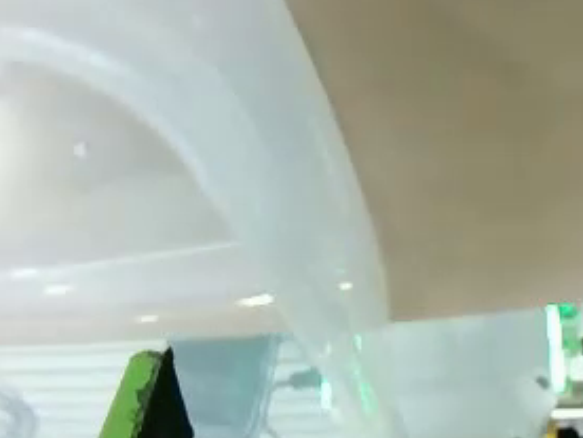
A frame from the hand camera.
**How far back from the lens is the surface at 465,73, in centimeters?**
About 21.4 cm.

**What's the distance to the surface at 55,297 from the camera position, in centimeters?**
Around 32.7 cm.

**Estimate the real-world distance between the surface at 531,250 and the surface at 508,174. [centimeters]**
About 3.8 cm.

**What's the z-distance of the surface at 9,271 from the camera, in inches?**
That's 12.6 in.

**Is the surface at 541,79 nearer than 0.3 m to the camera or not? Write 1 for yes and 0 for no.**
1

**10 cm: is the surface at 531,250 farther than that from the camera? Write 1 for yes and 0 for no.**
1

